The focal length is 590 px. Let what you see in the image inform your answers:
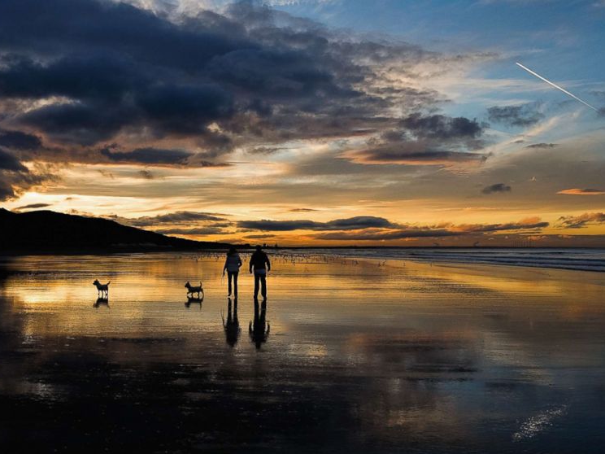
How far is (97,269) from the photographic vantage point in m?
47.1

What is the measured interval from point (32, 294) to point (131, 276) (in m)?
14.2

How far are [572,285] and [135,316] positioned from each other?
25.4 metres

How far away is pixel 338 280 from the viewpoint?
3587 cm

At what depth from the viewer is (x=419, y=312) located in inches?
772

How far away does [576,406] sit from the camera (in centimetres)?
825

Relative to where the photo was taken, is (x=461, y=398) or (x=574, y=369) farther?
(x=574, y=369)

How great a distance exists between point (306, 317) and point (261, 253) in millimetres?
5854

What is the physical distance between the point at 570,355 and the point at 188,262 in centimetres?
5889

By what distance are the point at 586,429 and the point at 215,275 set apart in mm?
35136

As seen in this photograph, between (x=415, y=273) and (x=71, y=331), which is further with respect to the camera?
(x=415, y=273)

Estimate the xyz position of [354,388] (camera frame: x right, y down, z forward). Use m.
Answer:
(0.80, 2.46, 9.07)

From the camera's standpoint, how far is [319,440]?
6.71 m

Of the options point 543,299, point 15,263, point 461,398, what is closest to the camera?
point 461,398

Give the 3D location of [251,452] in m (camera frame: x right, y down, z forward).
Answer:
(-0.54, 2.41, 6.32)

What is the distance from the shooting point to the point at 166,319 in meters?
16.9

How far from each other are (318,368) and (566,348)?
5.96m

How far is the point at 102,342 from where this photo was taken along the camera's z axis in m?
13.0

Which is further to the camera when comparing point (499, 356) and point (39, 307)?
point (39, 307)

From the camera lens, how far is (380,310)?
20.1 metres

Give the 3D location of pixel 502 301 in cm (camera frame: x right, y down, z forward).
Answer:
(795, 297, 2383)

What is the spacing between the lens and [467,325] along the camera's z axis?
16.6 meters

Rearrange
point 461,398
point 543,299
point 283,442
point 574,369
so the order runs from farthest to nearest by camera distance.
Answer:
point 543,299, point 574,369, point 461,398, point 283,442
